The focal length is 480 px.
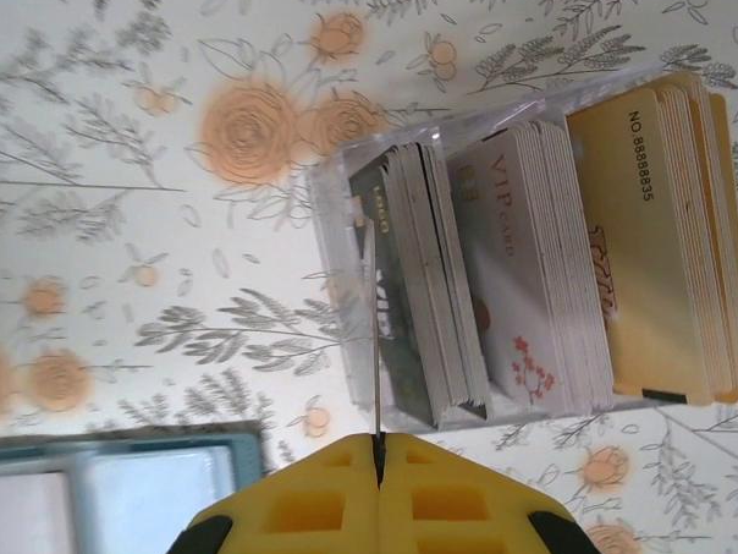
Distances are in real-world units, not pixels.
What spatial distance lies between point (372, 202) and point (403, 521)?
11.2 cm

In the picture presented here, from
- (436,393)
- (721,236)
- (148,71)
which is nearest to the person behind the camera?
(721,236)

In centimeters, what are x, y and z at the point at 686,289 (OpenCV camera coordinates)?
(8.6, 0.3, 12.7)

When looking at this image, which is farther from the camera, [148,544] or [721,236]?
[148,544]

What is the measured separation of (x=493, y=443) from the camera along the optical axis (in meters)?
0.210

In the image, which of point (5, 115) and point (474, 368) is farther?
point (5, 115)

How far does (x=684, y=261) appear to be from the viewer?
0.416ft

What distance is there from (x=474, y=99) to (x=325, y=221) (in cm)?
8.2

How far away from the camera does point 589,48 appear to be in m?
0.199

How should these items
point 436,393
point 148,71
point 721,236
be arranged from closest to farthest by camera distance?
1. point 721,236
2. point 436,393
3. point 148,71

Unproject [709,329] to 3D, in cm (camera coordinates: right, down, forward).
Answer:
(9.2, 1.4, 12.7)

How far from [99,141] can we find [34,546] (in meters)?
0.181

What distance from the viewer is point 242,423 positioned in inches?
8.44

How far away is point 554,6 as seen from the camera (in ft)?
0.650

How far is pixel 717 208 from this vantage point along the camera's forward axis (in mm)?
125

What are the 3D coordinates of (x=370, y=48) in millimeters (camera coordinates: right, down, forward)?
(1, -97, 202)

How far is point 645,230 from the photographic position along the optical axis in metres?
0.131

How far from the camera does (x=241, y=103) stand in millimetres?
206

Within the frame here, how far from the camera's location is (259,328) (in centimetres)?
21.1

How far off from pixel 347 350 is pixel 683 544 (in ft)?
0.568

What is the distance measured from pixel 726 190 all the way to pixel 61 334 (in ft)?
0.841

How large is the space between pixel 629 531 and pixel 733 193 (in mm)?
161

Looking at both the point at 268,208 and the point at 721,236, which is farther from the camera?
the point at 268,208
